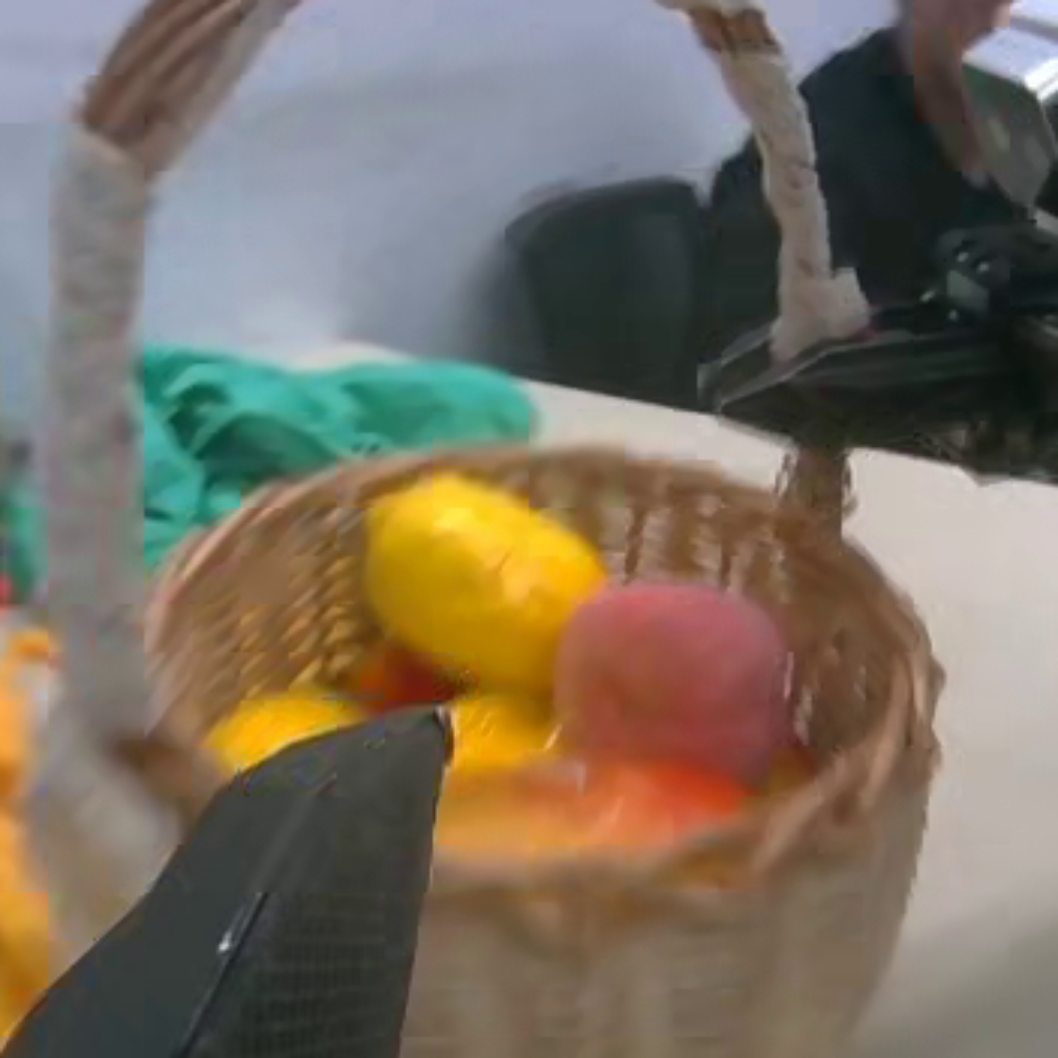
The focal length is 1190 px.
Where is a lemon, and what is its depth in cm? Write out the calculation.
Pixel: (476, 578)
Endpoints: (430, 658), (510, 497)
Size in pixels = sqrt((510 - 430)^2 + (658 - 497)^2) = 180 px
Real size ≈ 5.4 cm
Depth = focal length * real size / size in pixels = 1190 * 5.4 / 180 = 35.7 cm
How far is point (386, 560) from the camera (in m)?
0.347
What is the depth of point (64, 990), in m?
0.062
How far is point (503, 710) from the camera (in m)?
0.343
